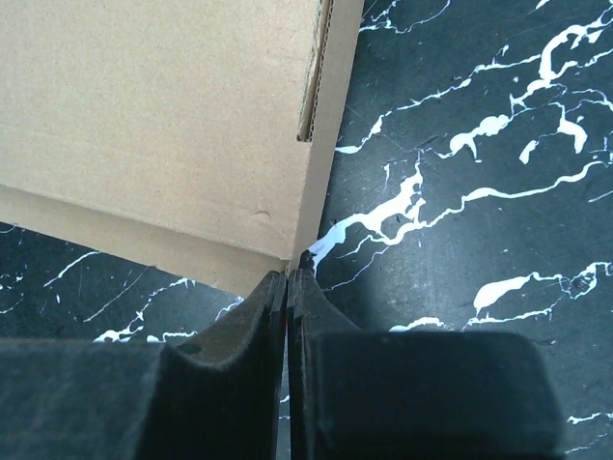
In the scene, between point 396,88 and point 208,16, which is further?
point 396,88

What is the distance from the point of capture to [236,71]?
0.464ft

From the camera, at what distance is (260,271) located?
0.553ft

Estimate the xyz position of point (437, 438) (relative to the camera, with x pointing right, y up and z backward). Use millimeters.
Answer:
(10, -16, -29)

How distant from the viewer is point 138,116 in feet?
0.51

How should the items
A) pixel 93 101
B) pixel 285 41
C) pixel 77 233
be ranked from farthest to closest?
pixel 77 233
pixel 93 101
pixel 285 41

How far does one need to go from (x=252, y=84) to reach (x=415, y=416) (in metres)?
0.13

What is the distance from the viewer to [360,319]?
0.18m

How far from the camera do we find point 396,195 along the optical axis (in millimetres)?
176

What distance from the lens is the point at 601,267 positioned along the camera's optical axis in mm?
163

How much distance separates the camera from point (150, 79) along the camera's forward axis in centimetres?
15.0

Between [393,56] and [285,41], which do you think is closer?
[285,41]

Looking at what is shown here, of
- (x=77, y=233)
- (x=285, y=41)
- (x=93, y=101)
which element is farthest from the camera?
(x=77, y=233)

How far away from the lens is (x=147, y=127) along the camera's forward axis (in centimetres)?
15.4

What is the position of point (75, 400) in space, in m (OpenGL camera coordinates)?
(-0.019, -0.014, -0.031)

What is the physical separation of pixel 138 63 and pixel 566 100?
0.18 m

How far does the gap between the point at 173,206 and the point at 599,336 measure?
0.627ft

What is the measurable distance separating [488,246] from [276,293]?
0.10 m

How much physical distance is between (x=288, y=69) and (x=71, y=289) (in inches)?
6.24

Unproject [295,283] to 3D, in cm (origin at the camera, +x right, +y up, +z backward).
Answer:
(-0.4, -1.8, -12.6)

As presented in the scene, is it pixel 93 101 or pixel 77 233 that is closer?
pixel 93 101

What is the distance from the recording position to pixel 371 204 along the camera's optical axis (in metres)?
0.18

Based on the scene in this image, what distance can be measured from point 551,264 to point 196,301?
166 mm
